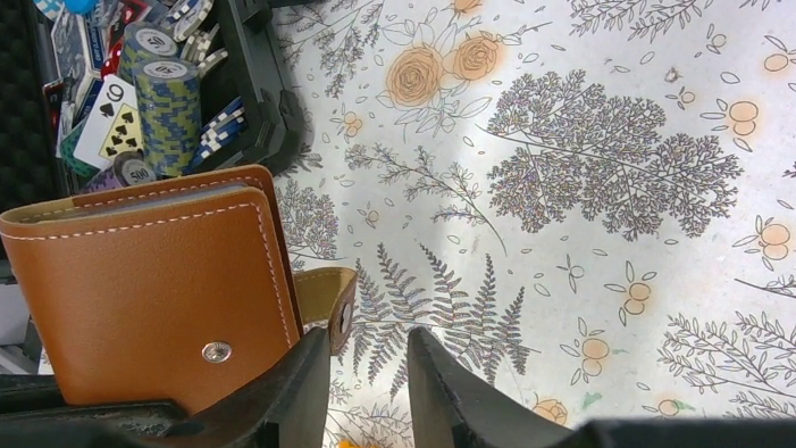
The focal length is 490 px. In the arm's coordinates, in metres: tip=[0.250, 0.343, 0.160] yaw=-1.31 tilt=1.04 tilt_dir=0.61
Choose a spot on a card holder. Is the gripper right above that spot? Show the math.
Card holder: at (169, 304)
Spot straight below the gripper: (505, 325)
Gap right in the picture ≈ -0.043 m
Gap up in the picture ≈ 0.010 m
Picture right, in the arm's axes = (cos(yaw), sin(yaw)) = (cos(-1.31), sin(-1.31)) = (0.258, -0.966)
Picture up, in the arm's axes = (-sin(yaw), cos(yaw)) = (0.966, 0.258)
Move = gap right × picture right + gap up × picture up = -0.043 × (0.258, -0.966) + 0.010 × (0.966, 0.258) = (-0.001, 0.044) m
Target = tip + move = (0.250, 0.343) + (-0.001, 0.044) = (0.249, 0.387) m
Length of the move = √((-0.001)² + 0.044²) = 0.044 m
Lined up (within 0.02 m)? 0.044 ≥ 0.02, so no
